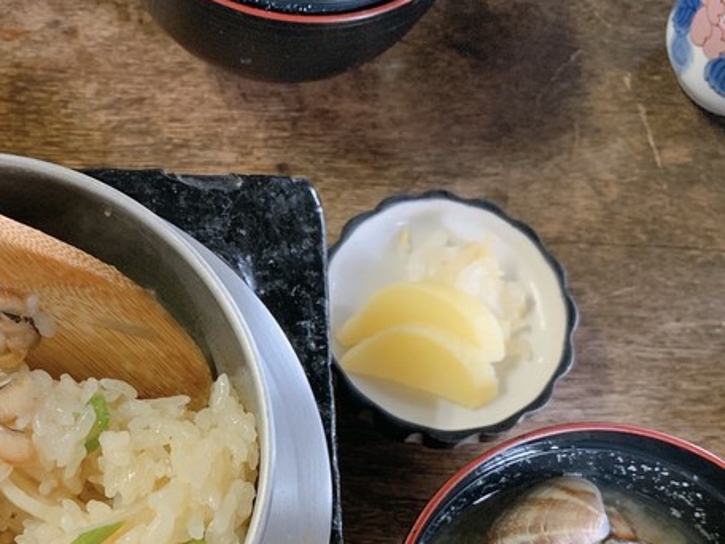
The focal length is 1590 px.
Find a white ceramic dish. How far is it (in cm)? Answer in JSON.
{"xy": [514, 258], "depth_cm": 43.0}
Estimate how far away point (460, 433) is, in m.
0.409
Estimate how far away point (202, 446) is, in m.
0.327
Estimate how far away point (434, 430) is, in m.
0.407
